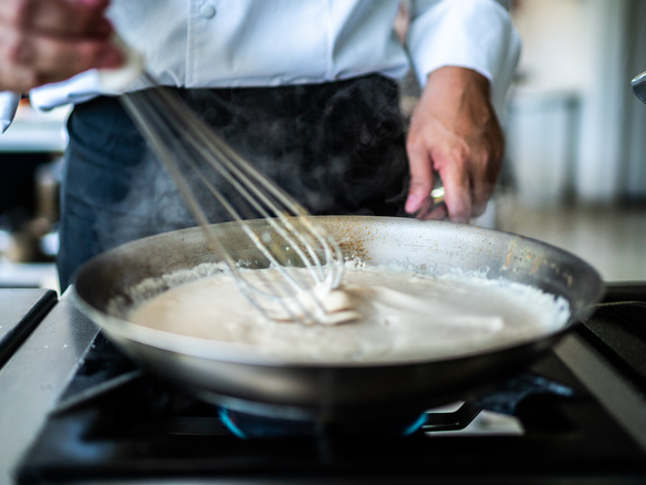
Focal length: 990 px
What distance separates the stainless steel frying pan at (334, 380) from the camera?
approx. 48.4 cm
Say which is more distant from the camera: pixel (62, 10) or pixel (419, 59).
pixel (419, 59)
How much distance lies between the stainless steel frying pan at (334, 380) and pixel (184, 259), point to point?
approx. 26.9 cm
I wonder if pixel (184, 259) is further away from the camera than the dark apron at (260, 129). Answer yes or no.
no
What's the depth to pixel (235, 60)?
approx. 81.4 cm
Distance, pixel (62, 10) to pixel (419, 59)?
approx. 41.9 cm
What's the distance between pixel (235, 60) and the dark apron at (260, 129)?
approx. 6.4 cm
